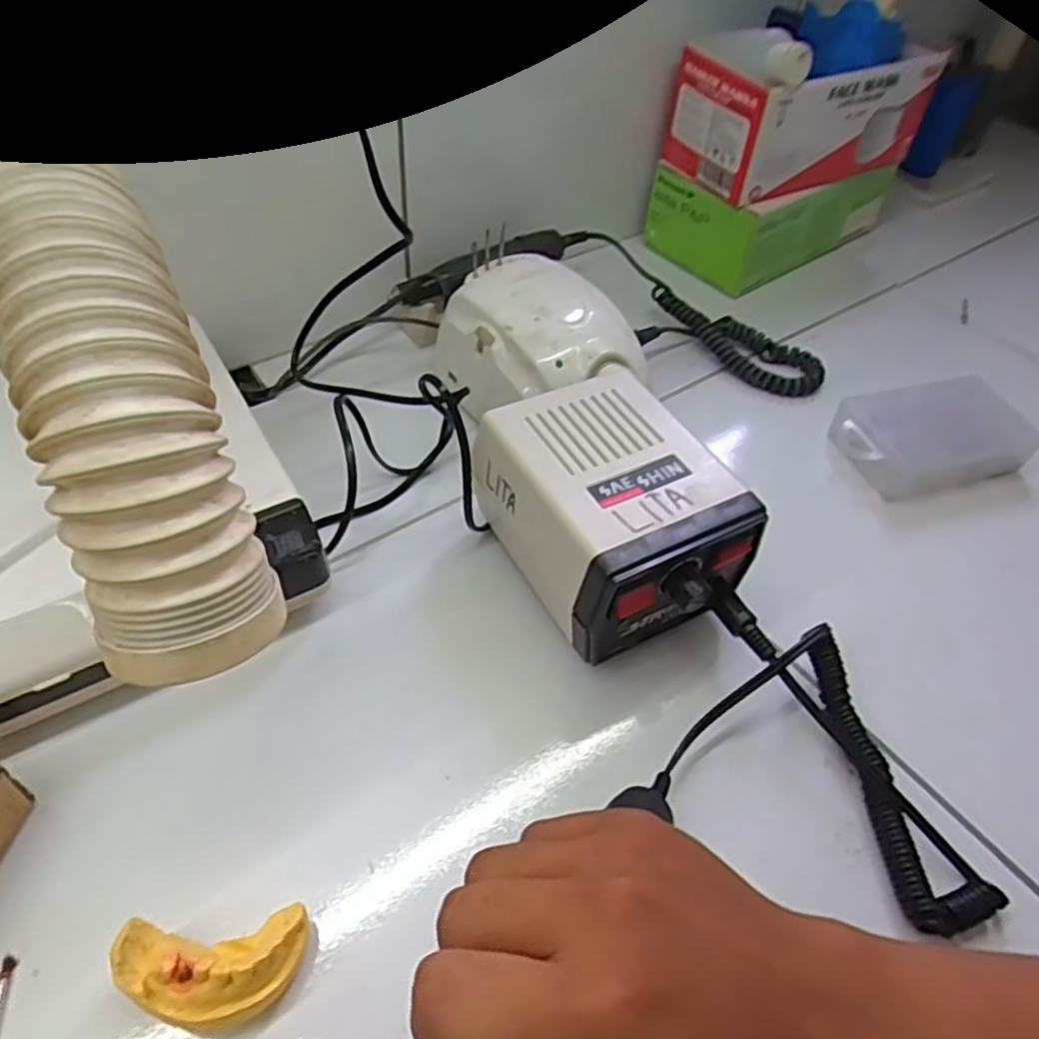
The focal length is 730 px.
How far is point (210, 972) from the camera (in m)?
0.26
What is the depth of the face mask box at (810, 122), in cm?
61.0
